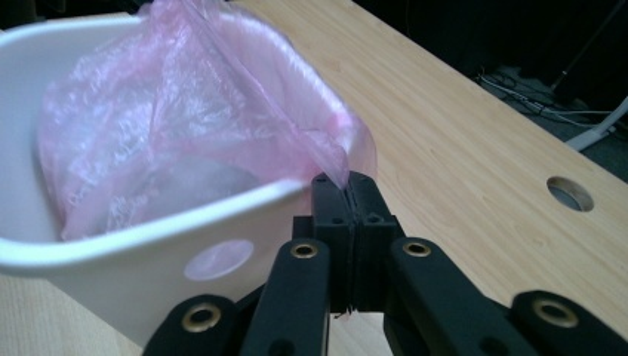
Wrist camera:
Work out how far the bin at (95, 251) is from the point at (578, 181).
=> 45.9 cm
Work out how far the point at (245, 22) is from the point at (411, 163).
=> 23.6 cm
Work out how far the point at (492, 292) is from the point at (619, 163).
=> 179.5 cm
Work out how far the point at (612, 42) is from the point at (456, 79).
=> 173.3 cm
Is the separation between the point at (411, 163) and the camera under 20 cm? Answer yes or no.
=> No
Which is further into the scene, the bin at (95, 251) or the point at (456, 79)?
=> The point at (456, 79)
